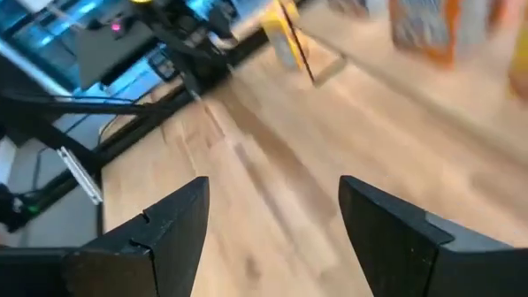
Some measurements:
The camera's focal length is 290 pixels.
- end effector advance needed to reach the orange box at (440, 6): 16.7 cm
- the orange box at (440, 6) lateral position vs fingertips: 14.9 cm right
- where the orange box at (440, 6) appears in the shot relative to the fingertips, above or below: above
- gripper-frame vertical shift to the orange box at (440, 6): 7.6 cm up
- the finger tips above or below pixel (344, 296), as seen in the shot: above
